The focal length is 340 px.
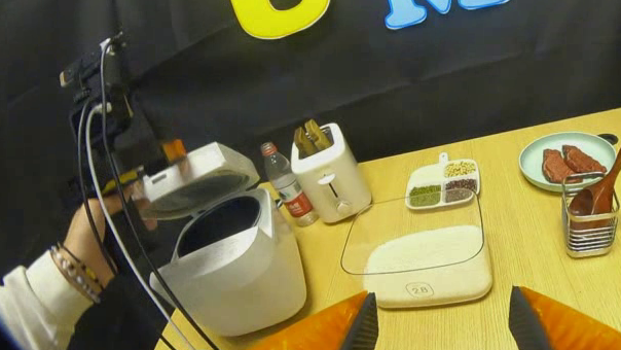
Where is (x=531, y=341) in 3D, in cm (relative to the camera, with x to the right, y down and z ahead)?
(7.3, 7.3, 8.7)

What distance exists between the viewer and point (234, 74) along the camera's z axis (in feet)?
3.064

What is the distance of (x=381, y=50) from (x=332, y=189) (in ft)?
1.439

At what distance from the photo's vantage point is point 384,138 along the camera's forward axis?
0.928 meters

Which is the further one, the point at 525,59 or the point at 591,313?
the point at 525,59

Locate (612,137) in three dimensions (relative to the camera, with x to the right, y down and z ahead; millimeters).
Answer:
(624, -87, 476)

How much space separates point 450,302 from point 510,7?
78.5cm

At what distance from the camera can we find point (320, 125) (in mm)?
955

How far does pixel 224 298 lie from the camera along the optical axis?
456 mm

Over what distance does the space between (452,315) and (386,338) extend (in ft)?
0.335

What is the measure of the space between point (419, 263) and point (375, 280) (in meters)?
0.101

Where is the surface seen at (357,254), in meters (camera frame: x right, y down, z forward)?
(0.080, 0.168, 0.598)

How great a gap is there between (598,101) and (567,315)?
0.927 meters

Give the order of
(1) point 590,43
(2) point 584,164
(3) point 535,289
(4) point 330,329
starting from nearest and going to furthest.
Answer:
(4) point 330,329
(3) point 535,289
(2) point 584,164
(1) point 590,43

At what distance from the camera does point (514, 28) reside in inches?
25.38

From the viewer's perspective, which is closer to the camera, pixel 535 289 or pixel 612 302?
pixel 612 302

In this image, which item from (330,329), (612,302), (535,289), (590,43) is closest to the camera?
(330,329)

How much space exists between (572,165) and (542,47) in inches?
16.58

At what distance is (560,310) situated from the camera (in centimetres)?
9.2

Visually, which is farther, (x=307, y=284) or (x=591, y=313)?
(x=307, y=284)

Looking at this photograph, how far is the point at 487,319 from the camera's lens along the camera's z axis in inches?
13.68

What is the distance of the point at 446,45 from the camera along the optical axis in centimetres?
73.6

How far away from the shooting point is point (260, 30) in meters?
0.840
